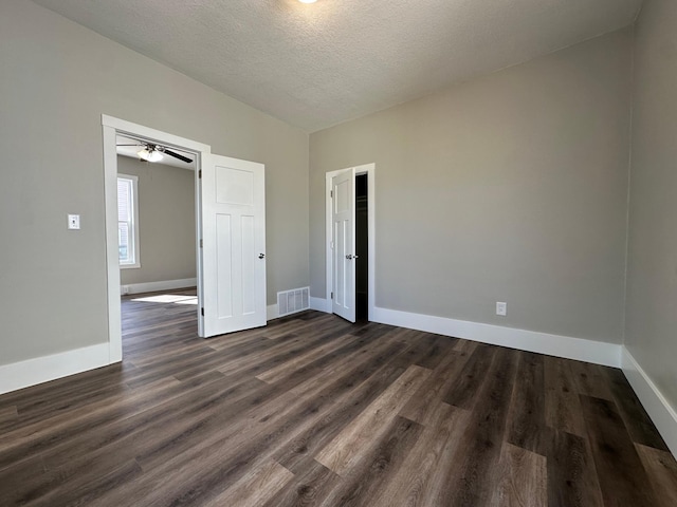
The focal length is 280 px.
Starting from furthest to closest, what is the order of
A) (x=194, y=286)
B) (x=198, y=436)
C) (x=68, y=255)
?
(x=194, y=286) → (x=68, y=255) → (x=198, y=436)

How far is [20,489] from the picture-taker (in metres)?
1.20

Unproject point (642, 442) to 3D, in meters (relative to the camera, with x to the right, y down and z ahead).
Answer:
(1.59, 0.99, 1.47)

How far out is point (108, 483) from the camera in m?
1.24

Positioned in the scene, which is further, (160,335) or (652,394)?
(160,335)

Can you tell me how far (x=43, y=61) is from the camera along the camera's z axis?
6.91 ft

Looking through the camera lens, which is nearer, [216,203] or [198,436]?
[198,436]

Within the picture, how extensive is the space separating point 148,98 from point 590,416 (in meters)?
4.23

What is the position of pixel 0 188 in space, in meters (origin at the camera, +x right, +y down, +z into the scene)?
(-2.34, -0.45, 1.95)

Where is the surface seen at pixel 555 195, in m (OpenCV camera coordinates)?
(1.96, -0.52, 2.53)

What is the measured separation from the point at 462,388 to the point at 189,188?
6.66 metres

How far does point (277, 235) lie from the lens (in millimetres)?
4000

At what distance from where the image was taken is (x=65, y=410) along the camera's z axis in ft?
5.88

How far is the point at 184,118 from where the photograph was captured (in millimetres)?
2926

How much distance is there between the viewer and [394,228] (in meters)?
3.53

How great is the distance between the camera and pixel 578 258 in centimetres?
246

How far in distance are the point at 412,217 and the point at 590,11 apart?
2.11 meters

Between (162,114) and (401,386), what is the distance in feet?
10.7

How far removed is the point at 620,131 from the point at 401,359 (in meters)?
2.60

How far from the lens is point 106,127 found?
2.39 meters

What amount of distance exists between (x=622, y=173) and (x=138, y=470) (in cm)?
375

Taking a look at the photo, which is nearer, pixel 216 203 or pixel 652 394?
pixel 652 394

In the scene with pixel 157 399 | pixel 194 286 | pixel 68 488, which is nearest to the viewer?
pixel 68 488
